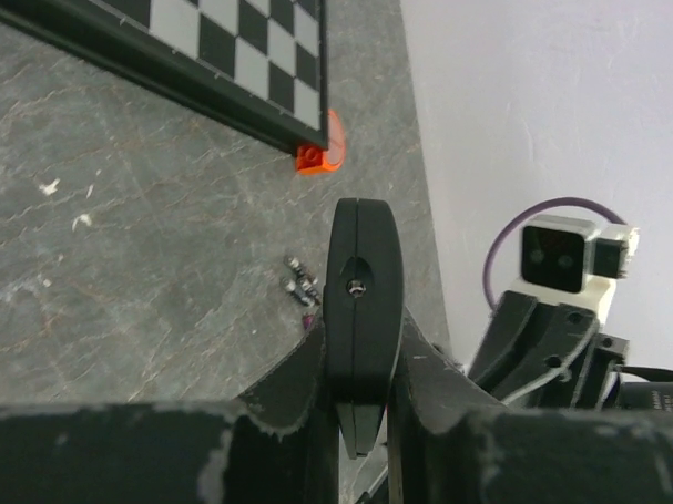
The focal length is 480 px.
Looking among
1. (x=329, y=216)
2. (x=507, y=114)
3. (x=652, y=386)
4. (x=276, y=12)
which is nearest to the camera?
(x=652, y=386)

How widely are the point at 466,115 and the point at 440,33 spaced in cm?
13.9

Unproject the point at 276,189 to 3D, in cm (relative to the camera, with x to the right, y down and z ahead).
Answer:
(-5.3, -5.6, 43.9)

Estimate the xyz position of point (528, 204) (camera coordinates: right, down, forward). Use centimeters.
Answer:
(30.7, -7.6, 74.4)

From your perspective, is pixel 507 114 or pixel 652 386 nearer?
pixel 652 386

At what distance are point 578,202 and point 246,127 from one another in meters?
0.538

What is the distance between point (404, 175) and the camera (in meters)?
0.697

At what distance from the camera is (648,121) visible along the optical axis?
64.5 centimetres

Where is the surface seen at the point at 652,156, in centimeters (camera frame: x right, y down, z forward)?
(45.2, -13.7, 65.0)

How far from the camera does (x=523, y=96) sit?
720 millimetres

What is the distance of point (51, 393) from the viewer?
0.859 ft

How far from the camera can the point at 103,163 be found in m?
0.300

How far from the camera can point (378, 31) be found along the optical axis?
0.669m

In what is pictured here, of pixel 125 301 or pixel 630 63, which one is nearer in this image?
pixel 125 301

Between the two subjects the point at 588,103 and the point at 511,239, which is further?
the point at 511,239

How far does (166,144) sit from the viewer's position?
1.118 ft

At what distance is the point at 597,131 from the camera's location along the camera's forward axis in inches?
26.73

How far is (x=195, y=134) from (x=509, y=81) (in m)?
0.551

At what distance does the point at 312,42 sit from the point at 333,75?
0.343 feet

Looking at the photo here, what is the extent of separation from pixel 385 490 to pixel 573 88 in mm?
613

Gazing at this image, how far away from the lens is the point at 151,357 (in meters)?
0.315

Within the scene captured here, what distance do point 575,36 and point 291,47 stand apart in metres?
0.488

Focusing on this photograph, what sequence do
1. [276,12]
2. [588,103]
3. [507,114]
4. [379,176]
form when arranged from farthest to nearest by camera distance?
[507,114]
[588,103]
[379,176]
[276,12]
